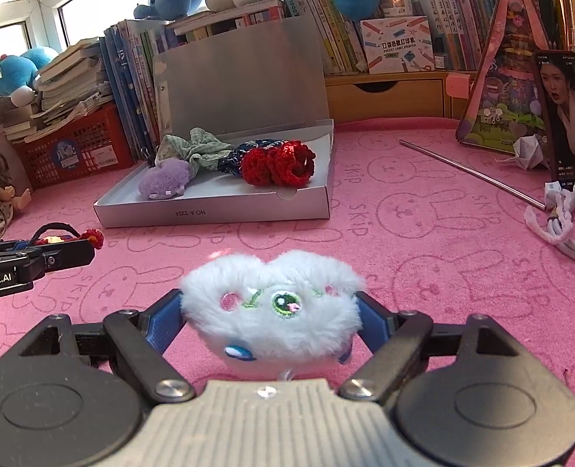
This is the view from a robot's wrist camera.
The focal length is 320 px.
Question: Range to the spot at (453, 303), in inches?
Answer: about 8.0 in

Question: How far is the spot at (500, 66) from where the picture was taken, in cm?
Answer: about 31.6 cm

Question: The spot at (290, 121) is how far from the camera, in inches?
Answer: about 20.0 in

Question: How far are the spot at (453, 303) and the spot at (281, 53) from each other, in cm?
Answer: about 45.6 cm

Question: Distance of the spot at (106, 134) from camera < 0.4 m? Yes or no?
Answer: no

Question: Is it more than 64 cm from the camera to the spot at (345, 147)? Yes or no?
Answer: no

